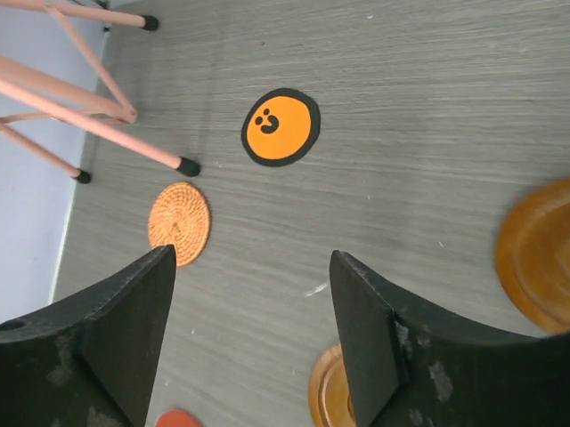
- Estimate the distance between the camera and pixel <354, 226>.
1. 149.3 cm 2. 34.5 cm 3. 71.7 cm 4. 16.6 cm
- 2
- how far away is pixel <163, 326> from pixel <370, 215>
1. 12.0 cm 2. 94.1 cm 3. 47.4 cm 4. 23.9 cm
- 4
- Pixel <318, 406> and pixel <163, 326>: which one is nearer to the camera?
1. pixel <318, 406> 2. pixel <163, 326>
- 2
- Say which is nearer to the lens: pixel <370, 215> or pixel <193, 61>.
1. pixel <370, 215> 2. pixel <193, 61>
- 1
